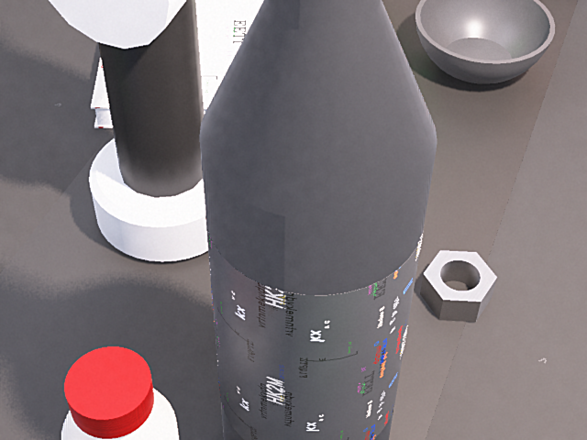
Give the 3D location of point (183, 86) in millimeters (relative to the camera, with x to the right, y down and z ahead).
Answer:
(-51, -62, 456)

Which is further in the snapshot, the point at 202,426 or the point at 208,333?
the point at 208,333

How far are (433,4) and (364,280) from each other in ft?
1.189

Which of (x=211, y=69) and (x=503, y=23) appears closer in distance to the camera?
(x=211, y=69)

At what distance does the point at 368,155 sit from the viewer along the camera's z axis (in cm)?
28.2

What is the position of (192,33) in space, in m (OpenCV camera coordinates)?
(-0.046, -0.085, 0.443)

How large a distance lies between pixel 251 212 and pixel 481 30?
398mm

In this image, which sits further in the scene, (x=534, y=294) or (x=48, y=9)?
(x=48, y=9)

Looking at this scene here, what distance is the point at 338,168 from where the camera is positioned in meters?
0.281

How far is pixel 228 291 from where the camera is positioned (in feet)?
1.100

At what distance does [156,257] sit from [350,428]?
172 mm

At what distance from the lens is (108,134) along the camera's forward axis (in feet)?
1.923

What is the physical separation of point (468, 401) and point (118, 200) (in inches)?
7.91

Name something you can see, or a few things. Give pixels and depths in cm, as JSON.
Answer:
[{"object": "bowl", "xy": [484, 37], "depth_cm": 64.6}]

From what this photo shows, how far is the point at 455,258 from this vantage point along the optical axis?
49.9 cm

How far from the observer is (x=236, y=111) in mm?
288

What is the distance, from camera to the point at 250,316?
0.333 m

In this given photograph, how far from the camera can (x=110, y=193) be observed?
503 mm
